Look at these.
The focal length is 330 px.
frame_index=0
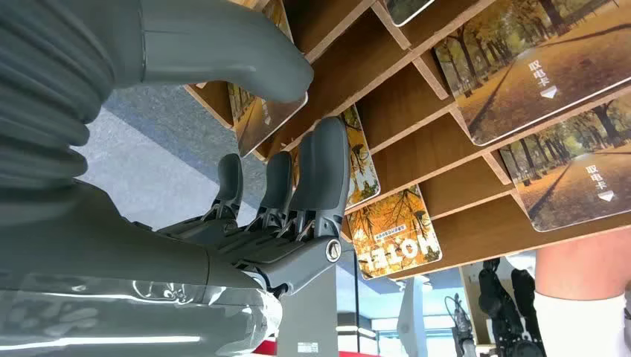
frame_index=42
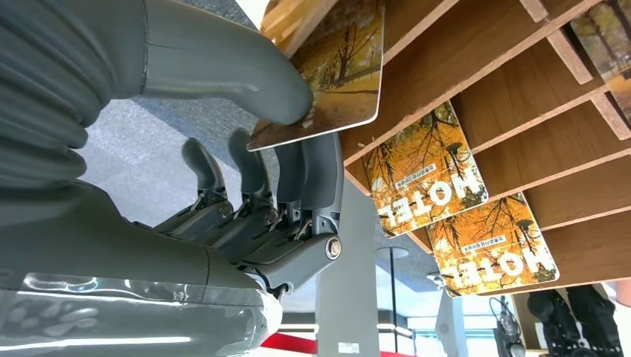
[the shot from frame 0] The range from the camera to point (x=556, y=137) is 0.137 m.
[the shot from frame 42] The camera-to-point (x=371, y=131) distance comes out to 0.155 m.
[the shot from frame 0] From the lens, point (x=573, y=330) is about 0.457 m away.
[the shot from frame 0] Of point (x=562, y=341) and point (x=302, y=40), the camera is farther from point (x=562, y=341).
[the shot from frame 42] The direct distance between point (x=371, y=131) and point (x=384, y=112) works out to 0.010 m.
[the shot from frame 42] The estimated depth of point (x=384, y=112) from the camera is 0.151 m.
